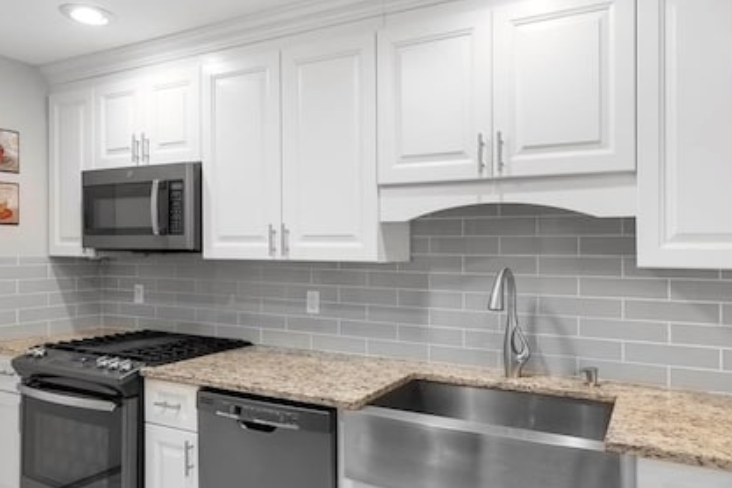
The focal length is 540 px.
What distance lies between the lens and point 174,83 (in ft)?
8.95

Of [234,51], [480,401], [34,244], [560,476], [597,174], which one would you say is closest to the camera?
[560,476]

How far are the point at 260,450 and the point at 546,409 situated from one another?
104 centimetres

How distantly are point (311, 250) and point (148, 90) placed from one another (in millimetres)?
1246

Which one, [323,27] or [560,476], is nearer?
[560,476]

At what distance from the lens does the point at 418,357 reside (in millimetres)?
2380

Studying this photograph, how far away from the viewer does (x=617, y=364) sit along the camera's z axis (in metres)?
1.96

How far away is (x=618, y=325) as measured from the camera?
6.43 feet

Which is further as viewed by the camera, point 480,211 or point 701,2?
point 480,211

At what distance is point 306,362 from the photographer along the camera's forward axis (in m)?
2.39

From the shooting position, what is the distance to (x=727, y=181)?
1535mm

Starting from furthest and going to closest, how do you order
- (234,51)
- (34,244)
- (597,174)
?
1. (34,244)
2. (234,51)
3. (597,174)

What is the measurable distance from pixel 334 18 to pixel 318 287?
3.94ft

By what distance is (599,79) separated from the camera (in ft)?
5.66

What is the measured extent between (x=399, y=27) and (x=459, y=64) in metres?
0.30

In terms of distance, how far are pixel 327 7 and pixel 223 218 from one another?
1018mm

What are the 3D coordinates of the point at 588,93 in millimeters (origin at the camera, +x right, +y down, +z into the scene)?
(725, -484, 1737)

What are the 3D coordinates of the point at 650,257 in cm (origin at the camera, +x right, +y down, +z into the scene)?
(89, 4, 164)

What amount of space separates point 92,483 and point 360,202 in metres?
1.66

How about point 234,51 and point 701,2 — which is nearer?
point 701,2

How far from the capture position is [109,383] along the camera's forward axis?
7.44 ft

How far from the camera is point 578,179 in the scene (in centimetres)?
177

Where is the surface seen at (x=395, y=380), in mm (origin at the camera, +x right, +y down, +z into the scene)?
(117, 516, 2024)
